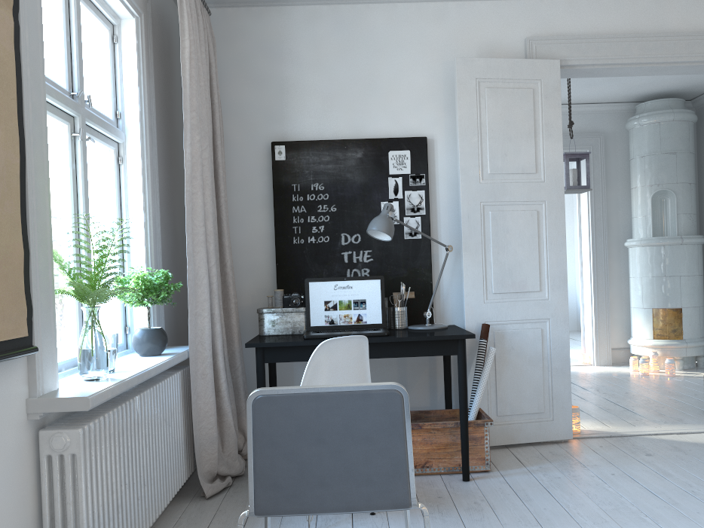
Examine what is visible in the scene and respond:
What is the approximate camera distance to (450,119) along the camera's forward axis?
4.15 m

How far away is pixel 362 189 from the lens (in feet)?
13.4

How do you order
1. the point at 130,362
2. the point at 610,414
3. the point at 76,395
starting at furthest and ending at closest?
the point at 610,414 > the point at 130,362 > the point at 76,395

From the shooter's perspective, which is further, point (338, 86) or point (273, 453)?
point (338, 86)

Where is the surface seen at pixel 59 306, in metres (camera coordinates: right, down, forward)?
(-1.10, 0.16, 2.54)

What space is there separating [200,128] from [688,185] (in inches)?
207

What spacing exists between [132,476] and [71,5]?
1849mm

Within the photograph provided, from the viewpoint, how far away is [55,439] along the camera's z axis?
200cm

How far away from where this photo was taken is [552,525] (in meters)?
2.75

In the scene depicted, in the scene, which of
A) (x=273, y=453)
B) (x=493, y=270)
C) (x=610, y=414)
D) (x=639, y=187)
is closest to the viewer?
(x=273, y=453)

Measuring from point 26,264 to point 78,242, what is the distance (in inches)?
29.3

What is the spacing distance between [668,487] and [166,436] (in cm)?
237

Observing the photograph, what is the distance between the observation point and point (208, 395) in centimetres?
333

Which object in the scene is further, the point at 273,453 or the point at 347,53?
the point at 347,53

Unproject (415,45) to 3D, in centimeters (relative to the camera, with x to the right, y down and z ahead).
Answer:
(39, -135, 416)

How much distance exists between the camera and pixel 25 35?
2057mm

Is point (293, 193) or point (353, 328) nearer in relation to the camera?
point (353, 328)

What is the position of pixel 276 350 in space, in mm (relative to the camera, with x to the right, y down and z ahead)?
(-385, 442, 3399)

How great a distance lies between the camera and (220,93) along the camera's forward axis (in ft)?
13.6

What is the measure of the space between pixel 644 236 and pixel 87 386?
6.04m

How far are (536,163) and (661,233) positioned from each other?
11.1 ft

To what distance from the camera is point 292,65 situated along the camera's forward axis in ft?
13.6

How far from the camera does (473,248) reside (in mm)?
3976
